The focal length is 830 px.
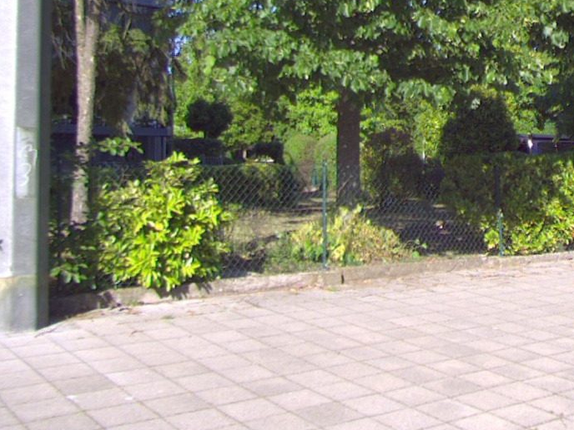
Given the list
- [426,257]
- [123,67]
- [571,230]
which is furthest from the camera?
[123,67]

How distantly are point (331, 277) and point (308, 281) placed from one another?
0.23 m

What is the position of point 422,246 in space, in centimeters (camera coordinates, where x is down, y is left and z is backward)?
(39, -177, -1067)

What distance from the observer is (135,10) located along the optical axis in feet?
37.5

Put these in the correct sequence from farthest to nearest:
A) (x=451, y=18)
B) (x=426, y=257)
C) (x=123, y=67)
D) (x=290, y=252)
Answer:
(x=123, y=67), (x=426, y=257), (x=290, y=252), (x=451, y=18)

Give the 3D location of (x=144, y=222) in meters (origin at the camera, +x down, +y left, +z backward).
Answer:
(0.05, 1.17, -7.28)

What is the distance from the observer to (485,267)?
9185 mm

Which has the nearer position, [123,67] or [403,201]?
[123,67]

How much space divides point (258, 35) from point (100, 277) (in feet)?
7.87

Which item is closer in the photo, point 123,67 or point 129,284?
point 129,284

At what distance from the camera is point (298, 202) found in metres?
18.3

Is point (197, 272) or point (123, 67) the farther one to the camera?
point (123, 67)

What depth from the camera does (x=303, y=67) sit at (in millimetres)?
7023

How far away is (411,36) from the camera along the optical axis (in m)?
7.51

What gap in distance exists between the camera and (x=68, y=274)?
257 inches

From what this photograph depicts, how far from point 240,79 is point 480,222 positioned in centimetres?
345

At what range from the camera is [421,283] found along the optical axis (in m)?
8.17

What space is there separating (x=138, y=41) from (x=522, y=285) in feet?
21.2

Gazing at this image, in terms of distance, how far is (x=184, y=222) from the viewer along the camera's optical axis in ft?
24.4

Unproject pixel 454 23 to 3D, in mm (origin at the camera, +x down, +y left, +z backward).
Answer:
(-1490, -1358, -6531)

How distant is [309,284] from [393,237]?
381 cm

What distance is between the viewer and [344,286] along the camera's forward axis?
8.00m

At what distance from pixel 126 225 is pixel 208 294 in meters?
0.93
